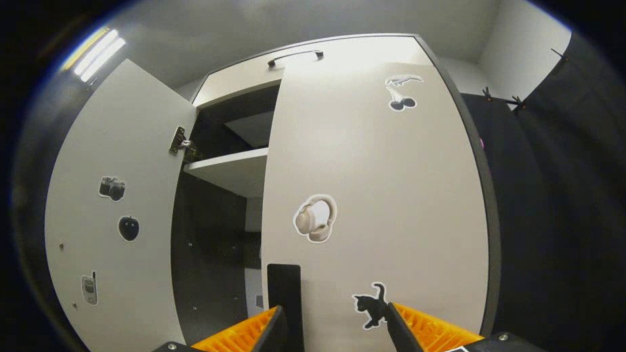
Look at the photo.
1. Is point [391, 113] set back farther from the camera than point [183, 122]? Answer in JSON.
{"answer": false}
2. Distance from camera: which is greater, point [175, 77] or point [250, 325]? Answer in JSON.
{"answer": "point [175, 77]"}
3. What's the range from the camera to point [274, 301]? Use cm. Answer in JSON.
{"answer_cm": 18.1}
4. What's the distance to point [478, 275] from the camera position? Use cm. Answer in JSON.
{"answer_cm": 15.9}
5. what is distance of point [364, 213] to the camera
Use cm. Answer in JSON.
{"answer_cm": 22.5}
